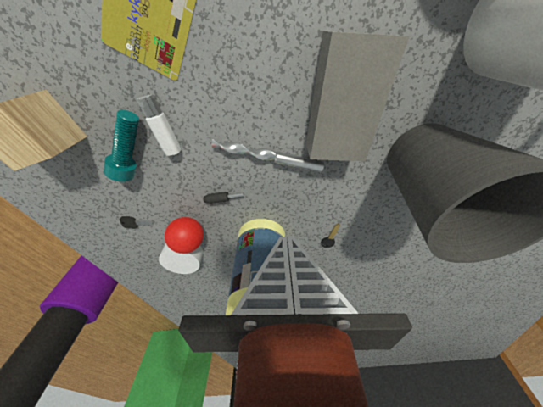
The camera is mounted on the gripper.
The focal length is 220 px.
What distance separates the block at [351, 92] from the camera? Reply in plain English. Answer: About 0.150 metres from the camera.
Camera-to-bolt at [122, 147] range? Reply in plain English. Answer: I'd say 0.188 metres.
How much more distant than the cup at [455, 175] is the key at [330, 238]? Reply in plain English. Answer: Something like 0.153 metres.
From where the camera is, is the plug at [220, 197] the more distant one compared to the spot at [216, 238]? (Y/N) Answer: N.
camera to the ball at [183, 235] longer than camera to the spot at [356, 295]? (Y/N) Answer: N.
ok so the spot at [16, 270] and the spot at [223, 126], which one is further away from the camera in this shot
Reply in plain English. Answer: The spot at [16, 270] lies farther out.
Is the spot at [34, 186] or is the spot at [430, 114] the farther one from the camera? Reply in plain English. Answer: The spot at [34, 186], I'd say.
